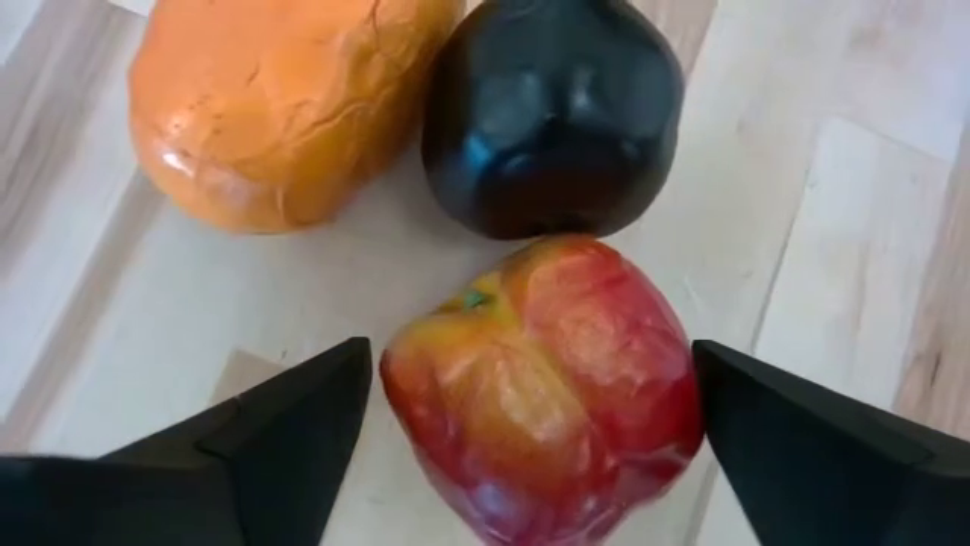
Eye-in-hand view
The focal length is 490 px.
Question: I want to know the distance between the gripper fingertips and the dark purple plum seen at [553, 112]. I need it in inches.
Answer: About 2.0 inches.

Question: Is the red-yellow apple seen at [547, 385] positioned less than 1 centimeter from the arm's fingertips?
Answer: No.

